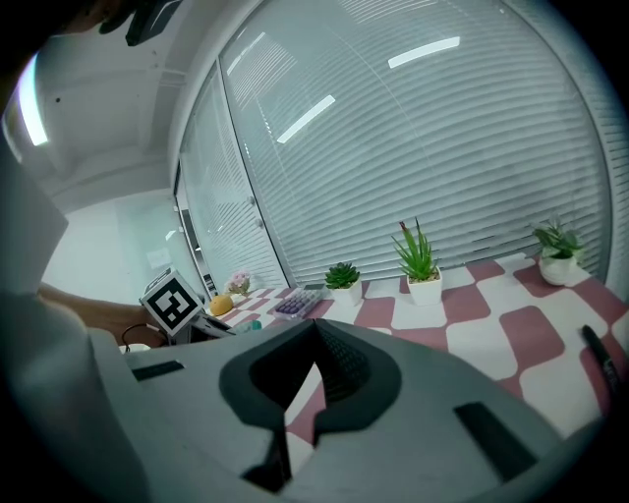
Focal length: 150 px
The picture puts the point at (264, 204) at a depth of 537 mm.
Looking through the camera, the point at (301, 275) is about 542 mm away.
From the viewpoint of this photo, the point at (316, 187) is 402 mm away.
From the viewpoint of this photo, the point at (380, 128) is 265 mm away.
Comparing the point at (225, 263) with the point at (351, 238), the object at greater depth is the point at (225, 263).
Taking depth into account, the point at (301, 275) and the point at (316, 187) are 314 mm apart.
